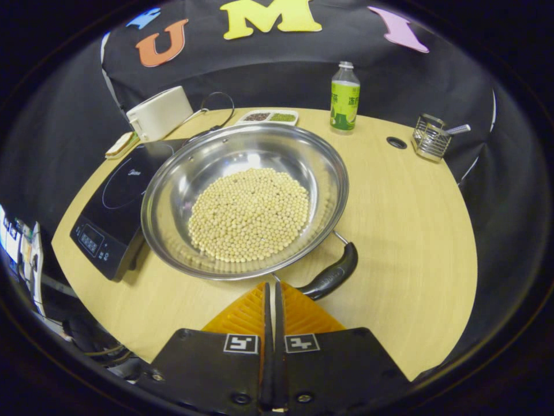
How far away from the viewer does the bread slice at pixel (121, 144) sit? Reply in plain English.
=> Looks like 18.3 inches.
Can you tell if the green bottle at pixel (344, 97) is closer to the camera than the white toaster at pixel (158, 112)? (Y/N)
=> Y.
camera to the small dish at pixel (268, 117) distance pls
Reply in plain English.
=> About 17.8 inches from the camera.
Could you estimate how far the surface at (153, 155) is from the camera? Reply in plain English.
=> Roughly 13.2 inches from the viewpoint.
